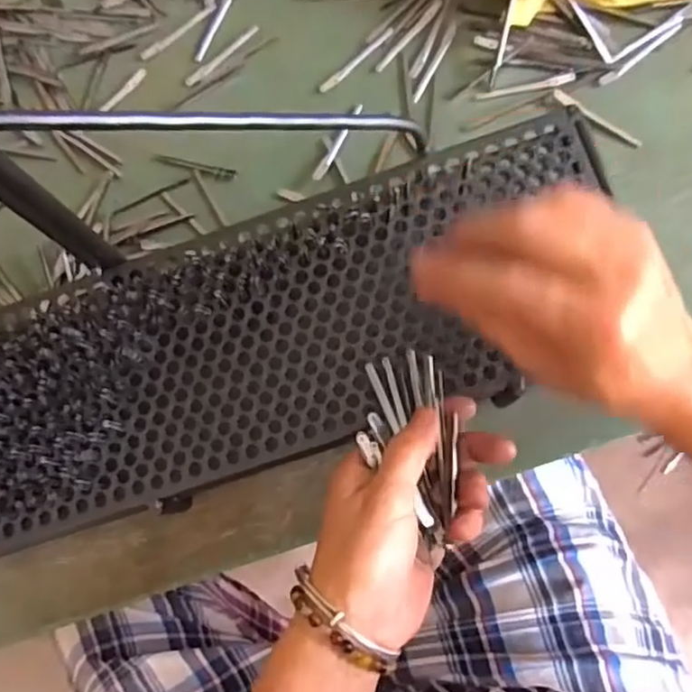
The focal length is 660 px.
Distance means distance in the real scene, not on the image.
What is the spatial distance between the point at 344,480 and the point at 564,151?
23.2 centimetres

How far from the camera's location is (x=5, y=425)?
0.38m

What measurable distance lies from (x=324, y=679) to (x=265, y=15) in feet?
1.49

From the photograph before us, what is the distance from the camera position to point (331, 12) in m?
0.51

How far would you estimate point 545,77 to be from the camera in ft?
1.61

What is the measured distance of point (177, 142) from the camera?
0.49 m

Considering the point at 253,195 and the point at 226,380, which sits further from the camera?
the point at 253,195

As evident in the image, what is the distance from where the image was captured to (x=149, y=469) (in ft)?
1.23

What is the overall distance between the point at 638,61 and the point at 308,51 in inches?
9.04

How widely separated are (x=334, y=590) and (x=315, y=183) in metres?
0.30

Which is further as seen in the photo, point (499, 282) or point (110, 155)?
point (110, 155)

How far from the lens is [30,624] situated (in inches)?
16.79

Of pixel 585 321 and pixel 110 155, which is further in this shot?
pixel 110 155

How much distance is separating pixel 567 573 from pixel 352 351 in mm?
230

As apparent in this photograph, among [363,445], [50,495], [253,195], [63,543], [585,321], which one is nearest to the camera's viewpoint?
[585,321]

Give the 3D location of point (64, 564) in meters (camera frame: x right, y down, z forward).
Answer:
(-0.196, 0.153, 0.436)

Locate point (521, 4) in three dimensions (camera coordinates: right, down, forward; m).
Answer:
(0.114, -0.224, 0.471)

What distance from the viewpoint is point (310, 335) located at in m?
0.39

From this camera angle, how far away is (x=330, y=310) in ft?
1.27

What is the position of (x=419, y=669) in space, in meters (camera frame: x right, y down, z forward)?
(0.049, 0.224, 0.440)

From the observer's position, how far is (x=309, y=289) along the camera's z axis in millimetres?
390

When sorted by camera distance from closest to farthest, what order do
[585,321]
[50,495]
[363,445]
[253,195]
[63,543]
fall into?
[585,321] < [363,445] < [50,495] < [63,543] < [253,195]

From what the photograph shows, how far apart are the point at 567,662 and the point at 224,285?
1.094 ft
